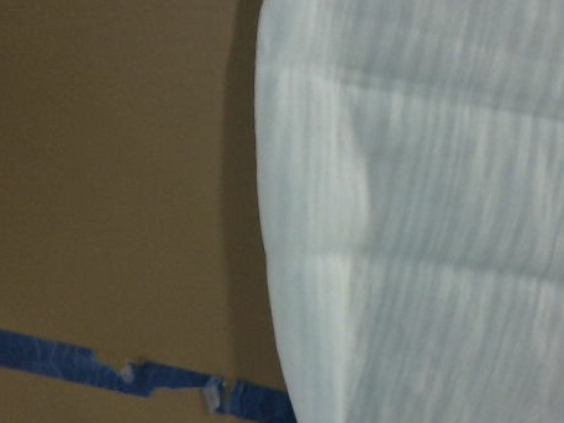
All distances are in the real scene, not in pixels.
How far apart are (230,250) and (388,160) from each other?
46 millimetres

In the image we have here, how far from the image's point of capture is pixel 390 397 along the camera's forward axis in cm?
15.4

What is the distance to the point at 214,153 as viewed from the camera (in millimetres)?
144

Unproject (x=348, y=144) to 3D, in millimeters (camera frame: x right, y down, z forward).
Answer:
(17, -17, 143)

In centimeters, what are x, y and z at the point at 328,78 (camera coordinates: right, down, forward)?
(1.2, -3.3, 14.0)

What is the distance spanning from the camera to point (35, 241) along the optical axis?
145 millimetres

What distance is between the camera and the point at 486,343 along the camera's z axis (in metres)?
0.153

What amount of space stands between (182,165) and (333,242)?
43 mm

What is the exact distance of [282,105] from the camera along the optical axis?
14.0 centimetres

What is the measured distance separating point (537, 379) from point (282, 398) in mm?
68

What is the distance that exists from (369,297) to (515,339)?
0.134 feet

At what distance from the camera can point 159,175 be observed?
14.4cm

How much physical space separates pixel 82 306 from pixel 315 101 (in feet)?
0.258

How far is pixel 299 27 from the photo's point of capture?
13.8cm

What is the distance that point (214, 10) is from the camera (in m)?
0.138

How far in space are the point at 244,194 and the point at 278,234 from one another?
1.3cm

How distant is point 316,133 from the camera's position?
14.1 cm

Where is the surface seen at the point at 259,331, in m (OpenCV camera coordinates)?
(-0.006, 0.031, 0.151)
